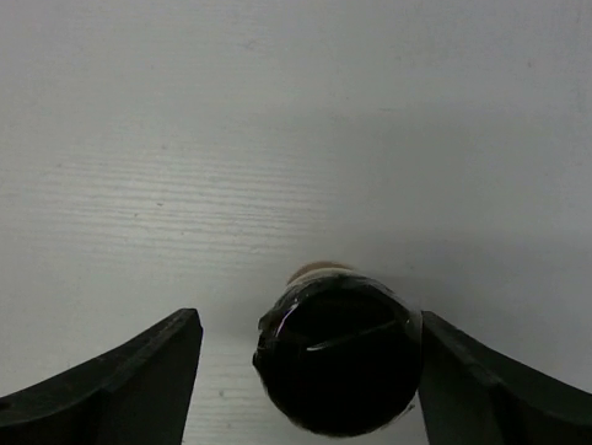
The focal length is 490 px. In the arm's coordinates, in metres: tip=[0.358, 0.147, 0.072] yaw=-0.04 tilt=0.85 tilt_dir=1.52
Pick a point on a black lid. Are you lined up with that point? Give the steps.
Black lid: pixel (338, 355)
Where the gripper would land if it went straight down: (303, 320)
Gap right in the image ≈ 0.009 m
Gap up in the image ≈ -0.004 m
Image right, in the arm's axes = (cos(yaw), sin(yaw)) = (cos(-0.04), sin(-0.04)) = (0.999, -0.040)
Image up, in the arm's axes = (-sin(yaw), cos(yaw)) = (0.040, 0.999)
Move = gap right × image right + gap up × image up = 0.009 × (0.999, -0.040) + (-0.004) × (0.040, 0.999) = (0.009, -0.004) m
Goal = tip + move = (0.358, 0.147) + (0.009, -0.004) = (0.367, 0.143) m
Length of the move = √(0.009² + (-0.004)²) = 0.010 m
Lined up (within 0.02 m)? 0.010 < 0.02, so yes
